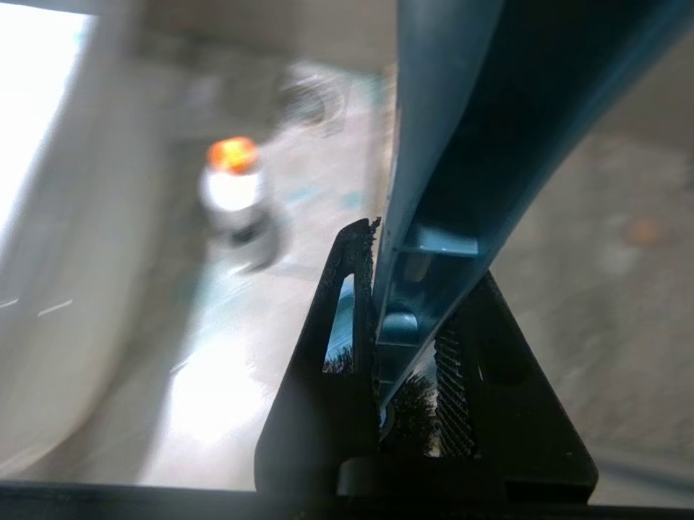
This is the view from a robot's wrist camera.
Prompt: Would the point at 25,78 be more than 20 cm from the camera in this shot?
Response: yes

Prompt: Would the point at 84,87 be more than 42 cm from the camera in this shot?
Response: no

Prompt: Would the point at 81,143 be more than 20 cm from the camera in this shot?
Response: yes

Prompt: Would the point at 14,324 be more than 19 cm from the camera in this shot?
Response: yes

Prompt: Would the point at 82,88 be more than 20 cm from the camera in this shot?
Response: yes

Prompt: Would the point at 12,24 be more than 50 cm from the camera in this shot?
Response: no

